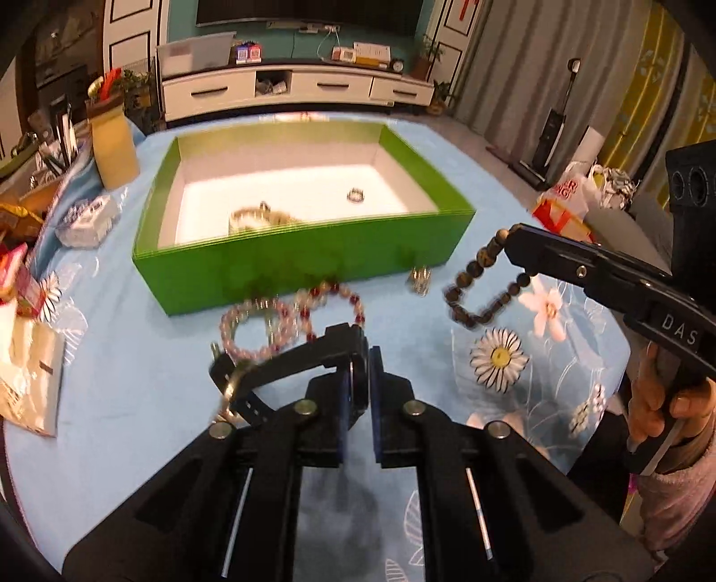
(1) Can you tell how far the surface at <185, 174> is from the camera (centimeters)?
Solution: 27.4 cm.
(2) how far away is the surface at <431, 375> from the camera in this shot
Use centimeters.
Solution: 20.0 cm.
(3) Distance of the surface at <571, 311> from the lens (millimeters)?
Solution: 282 mm.
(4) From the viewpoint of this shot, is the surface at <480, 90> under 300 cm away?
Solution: Yes.
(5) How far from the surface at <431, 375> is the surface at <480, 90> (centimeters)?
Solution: 280.6 cm.
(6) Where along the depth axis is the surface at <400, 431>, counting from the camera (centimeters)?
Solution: 7.1 cm.
